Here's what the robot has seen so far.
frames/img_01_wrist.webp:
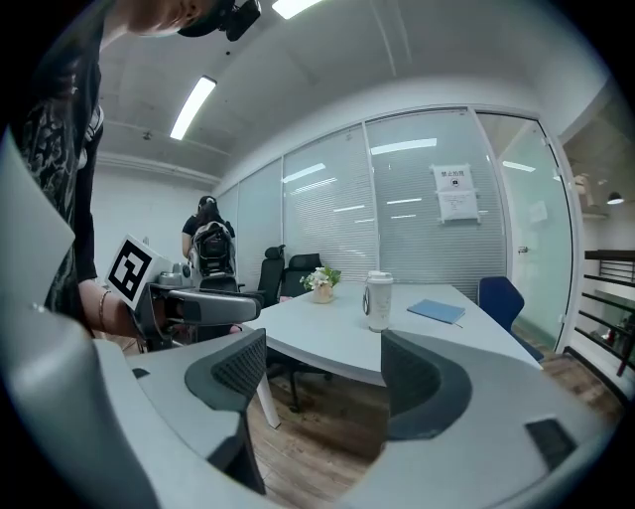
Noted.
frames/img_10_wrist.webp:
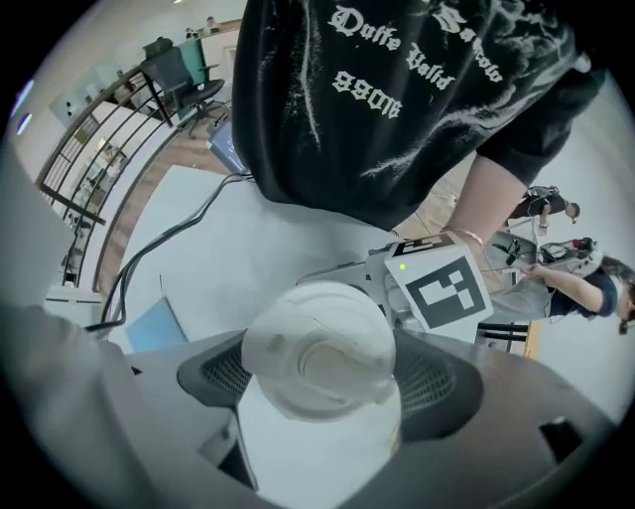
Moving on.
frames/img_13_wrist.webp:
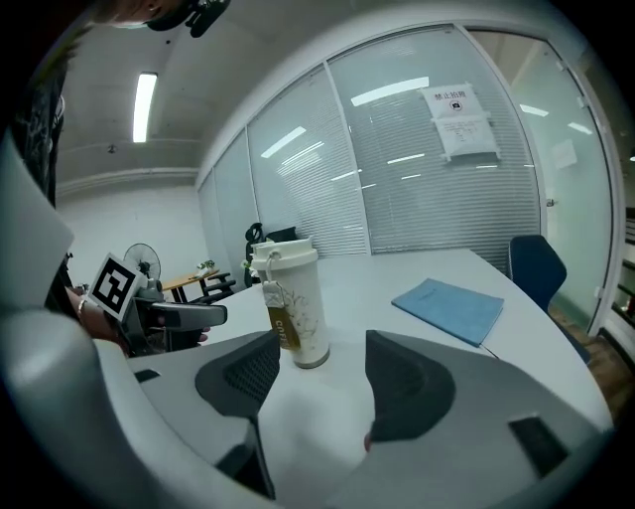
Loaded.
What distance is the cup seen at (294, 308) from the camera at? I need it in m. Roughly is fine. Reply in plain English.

0.2 m from the camera.

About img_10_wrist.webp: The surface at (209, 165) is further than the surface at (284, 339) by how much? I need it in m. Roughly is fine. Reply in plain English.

The gap is 1.1 m.

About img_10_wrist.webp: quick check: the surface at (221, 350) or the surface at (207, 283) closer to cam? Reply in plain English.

The surface at (221, 350), I think.

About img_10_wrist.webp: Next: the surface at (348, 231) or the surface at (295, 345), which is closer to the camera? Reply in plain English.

It's the surface at (295, 345).

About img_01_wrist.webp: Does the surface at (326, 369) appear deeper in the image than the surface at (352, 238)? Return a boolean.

False

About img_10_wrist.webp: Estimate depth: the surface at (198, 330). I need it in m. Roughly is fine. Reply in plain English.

Somewhere near 0.2 m.

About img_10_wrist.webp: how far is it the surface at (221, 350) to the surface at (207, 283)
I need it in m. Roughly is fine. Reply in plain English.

Close to 0.2 m.

